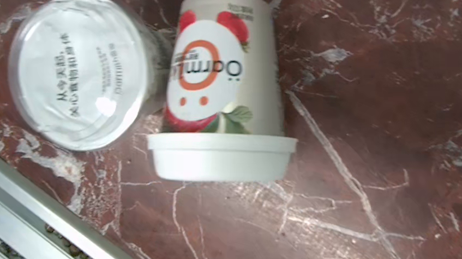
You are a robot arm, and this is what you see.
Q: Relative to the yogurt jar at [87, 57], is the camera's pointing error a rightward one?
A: Yes.
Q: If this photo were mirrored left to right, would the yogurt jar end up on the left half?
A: No.
